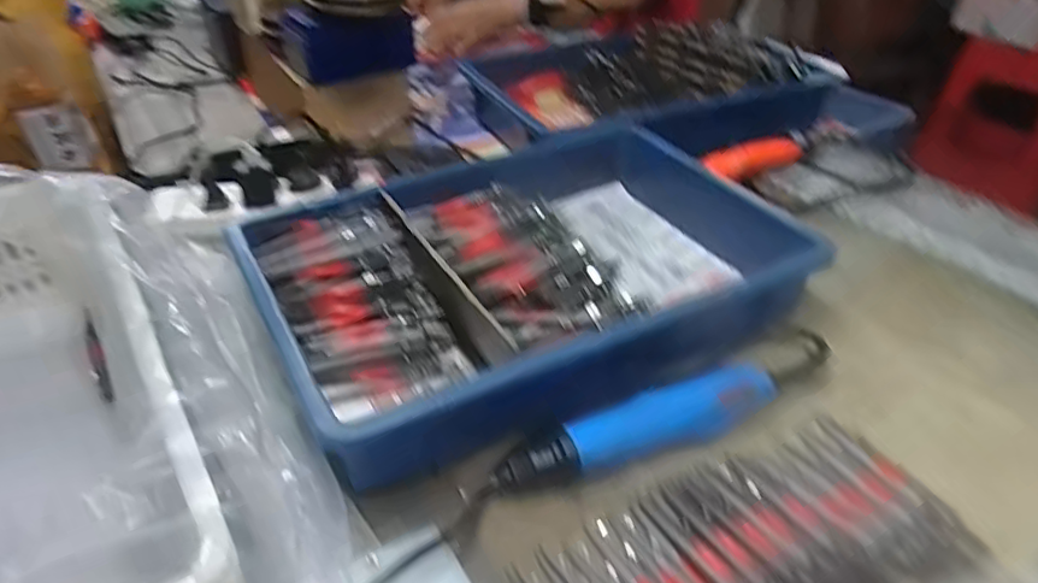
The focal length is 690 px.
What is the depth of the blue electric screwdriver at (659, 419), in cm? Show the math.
Opposite edges: (497, 489), (830, 353)
Actual span across the view ≈ 25.2 cm
Apparent span = sqrt((830 - 497)^2 + (489 - 353)^2) = 360 px
Depth = focal length * actual span / apparent span = 690 * 25.2 / 360 = 48.3 cm
